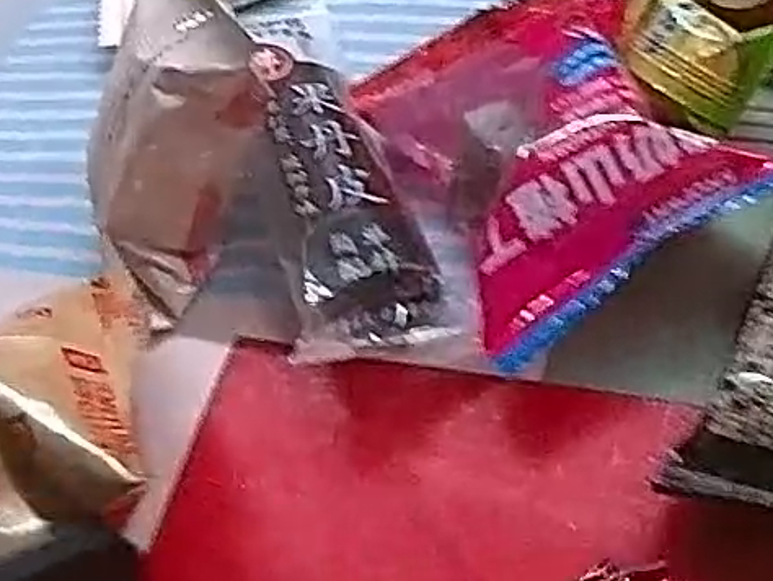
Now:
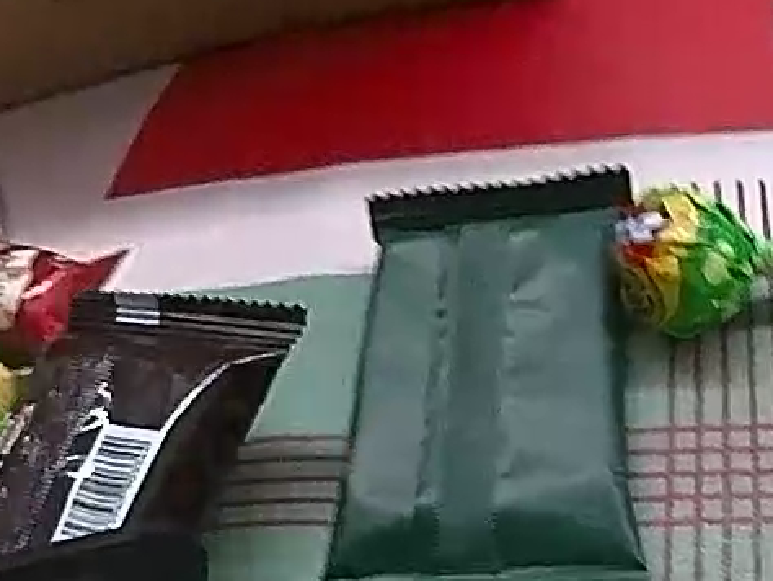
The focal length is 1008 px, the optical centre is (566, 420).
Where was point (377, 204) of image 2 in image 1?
out of view
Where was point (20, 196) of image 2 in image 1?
out of view
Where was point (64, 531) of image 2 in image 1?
out of view
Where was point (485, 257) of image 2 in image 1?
out of view
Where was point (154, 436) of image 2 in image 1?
out of view
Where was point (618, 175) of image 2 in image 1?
out of view
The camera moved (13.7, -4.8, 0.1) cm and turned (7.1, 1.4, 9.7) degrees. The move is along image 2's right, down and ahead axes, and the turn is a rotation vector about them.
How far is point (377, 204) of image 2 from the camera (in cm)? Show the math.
Match in image 1: out of view, so can't triangulate
Depth by eye ≈ 19.9 cm
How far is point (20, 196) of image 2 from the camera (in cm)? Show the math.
Match in image 1: out of view, so can't triangulate
Depth by eye ≈ 25.2 cm
